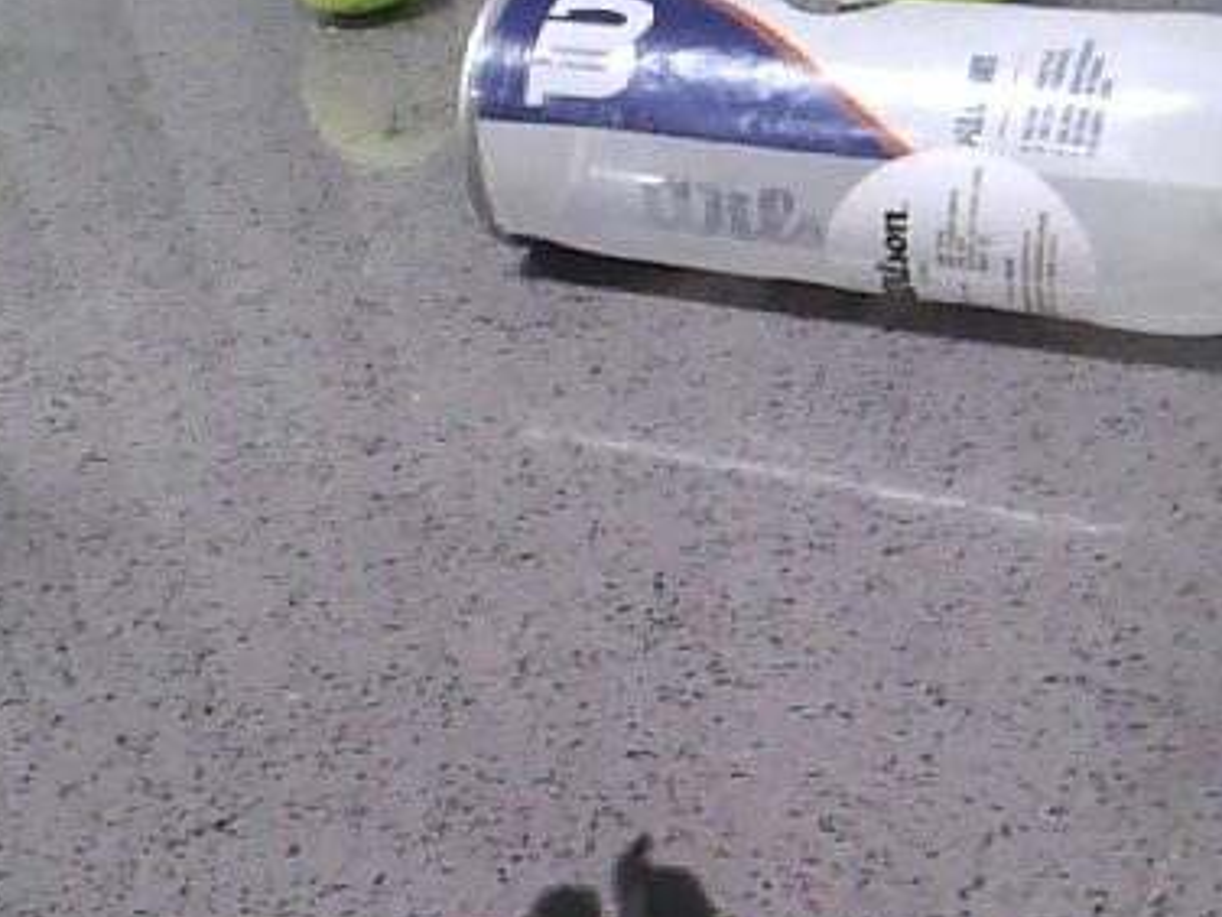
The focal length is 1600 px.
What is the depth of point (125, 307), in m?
0.480
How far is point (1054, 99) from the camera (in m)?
0.371
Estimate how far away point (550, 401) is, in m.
0.416
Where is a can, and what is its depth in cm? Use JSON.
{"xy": [1044, 160], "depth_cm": 37.1}
